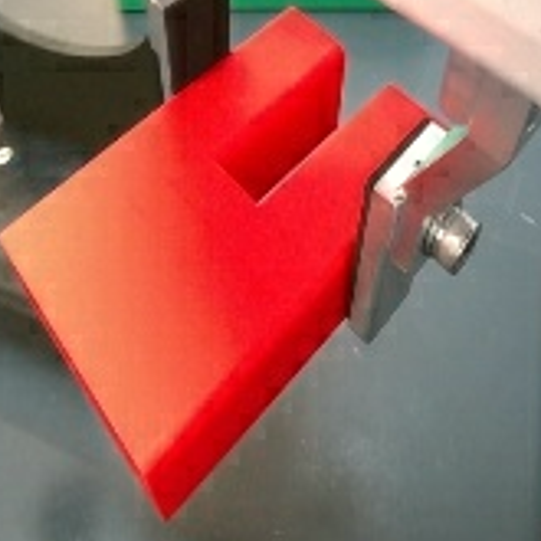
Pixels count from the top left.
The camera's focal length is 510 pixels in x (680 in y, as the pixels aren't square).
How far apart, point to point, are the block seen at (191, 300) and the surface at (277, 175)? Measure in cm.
A straight line from the block seen at (191, 300) to the surface at (277, 175) would be 5.6 cm long.
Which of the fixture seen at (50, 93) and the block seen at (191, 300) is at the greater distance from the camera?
When the fixture seen at (50, 93) and the block seen at (191, 300) are compared by camera distance, the farther is the fixture.
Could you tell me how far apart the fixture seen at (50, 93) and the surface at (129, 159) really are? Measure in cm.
The Euclidean distance from the fixture seen at (50, 93) to the surface at (129, 159) measures 17.4 cm.
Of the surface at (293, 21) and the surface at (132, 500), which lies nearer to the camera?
Of the surface at (293, 21) and the surface at (132, 500), the shallower in depth is the surface at (293, 21).
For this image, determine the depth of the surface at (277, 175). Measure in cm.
The surface at (277, 175) has a depth from the camera of 16.4 cm.
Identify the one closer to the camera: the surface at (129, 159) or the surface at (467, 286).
In this photo, of the surface at (129, 159) and the surface at (467, 286), the one closer to the camera is the surface at (129, 159).
